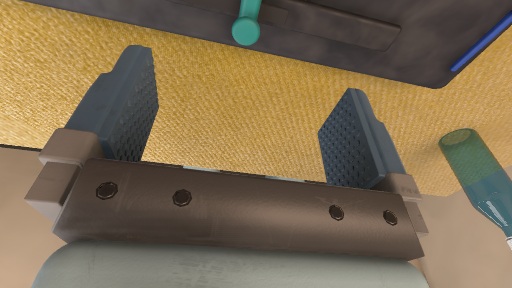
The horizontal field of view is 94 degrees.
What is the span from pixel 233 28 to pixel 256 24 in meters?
0.022

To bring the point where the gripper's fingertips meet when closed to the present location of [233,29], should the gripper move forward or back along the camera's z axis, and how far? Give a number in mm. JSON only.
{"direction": "forward", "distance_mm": 103}

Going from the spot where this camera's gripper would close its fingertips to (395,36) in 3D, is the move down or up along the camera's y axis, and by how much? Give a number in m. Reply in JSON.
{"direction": "up", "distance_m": 0.095}

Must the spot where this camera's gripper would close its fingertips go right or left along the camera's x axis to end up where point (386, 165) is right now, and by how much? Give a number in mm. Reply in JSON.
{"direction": "right", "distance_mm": 55}

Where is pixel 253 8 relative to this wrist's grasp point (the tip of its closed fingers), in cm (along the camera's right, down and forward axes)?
(0.1, -10.1, 9.5)

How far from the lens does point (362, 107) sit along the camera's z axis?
0.114 metres

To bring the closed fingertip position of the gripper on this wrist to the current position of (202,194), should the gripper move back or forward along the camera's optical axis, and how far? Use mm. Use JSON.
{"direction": "back", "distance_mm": 66}

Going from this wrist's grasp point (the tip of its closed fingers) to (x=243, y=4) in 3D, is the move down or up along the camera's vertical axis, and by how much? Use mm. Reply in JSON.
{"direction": "up", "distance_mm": 104}

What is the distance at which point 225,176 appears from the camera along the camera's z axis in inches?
2.68

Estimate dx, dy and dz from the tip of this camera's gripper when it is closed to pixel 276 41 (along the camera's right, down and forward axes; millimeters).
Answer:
(28, -97, 156)

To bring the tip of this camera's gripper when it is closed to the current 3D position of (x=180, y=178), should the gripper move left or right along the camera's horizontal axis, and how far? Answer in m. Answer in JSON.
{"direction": "left", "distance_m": 0.017}

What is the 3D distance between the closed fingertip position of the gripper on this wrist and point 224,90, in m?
0.287

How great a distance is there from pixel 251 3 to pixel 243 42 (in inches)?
1.39

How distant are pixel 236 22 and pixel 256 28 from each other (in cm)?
2.0

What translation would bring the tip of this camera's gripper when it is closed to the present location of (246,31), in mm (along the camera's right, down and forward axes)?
(-6, -84, 104)

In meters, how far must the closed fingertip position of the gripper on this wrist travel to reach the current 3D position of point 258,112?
0.319

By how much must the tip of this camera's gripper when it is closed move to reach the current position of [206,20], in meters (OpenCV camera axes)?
(-0.051, -0.111, 0.137)

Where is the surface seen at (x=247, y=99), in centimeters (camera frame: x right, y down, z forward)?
(-1.5, -7.8, 42.0)

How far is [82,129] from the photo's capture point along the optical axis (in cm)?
7.3

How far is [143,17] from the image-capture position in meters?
0.263
